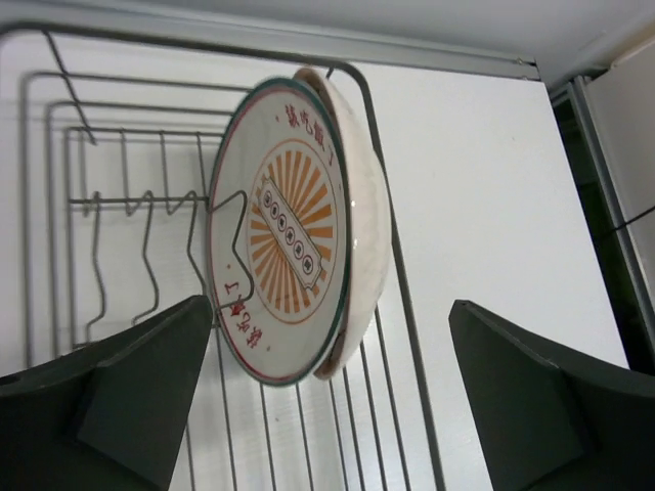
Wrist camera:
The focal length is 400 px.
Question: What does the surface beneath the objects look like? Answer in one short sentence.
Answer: It is a plain, smooth white surface.

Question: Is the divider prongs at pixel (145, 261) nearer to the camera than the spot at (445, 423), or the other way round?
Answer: the divider prongs at pixel (145, 261)

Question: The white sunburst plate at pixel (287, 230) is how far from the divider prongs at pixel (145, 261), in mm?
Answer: around 145 millimeters

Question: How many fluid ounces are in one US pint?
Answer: 16 fluid ounces

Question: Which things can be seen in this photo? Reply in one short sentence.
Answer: There is a wire rack, a plate with an orange sunburst design, a pale dish behind it, and two dark gripper fingers.

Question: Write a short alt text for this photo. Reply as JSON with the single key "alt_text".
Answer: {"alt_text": "A decorated plate and a white dish standing upright in a wire rack, seen between two dark gripper fingers"}

